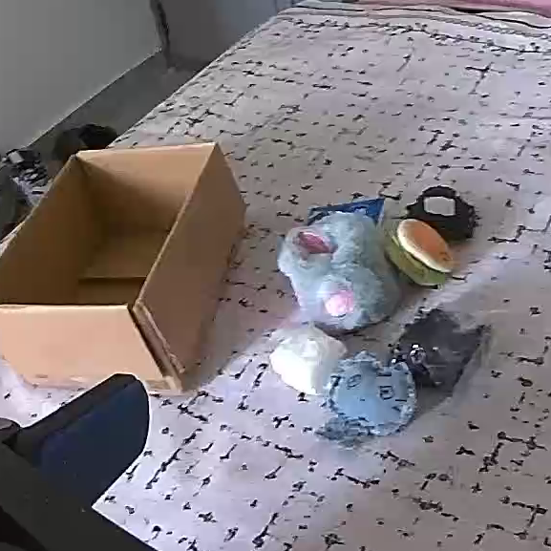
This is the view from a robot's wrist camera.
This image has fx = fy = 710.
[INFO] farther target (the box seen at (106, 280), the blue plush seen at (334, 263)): box
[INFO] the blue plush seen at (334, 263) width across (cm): 7.0
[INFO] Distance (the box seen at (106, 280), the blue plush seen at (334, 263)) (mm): 251
